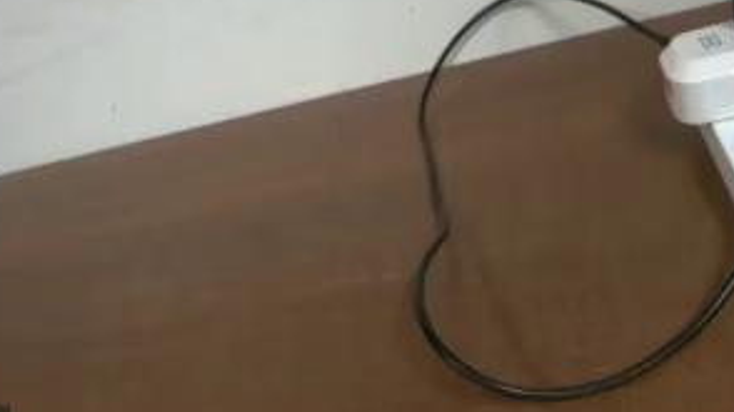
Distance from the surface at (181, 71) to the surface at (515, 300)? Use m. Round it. Approximately 0.38 m.
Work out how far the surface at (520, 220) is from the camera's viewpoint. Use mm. I'd estimate 417 mm.
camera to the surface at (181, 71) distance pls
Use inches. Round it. Roughly 25 in.
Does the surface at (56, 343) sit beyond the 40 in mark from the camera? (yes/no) No.
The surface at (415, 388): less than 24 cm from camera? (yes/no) No.
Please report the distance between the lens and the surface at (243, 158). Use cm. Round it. 59 cm, roughly.
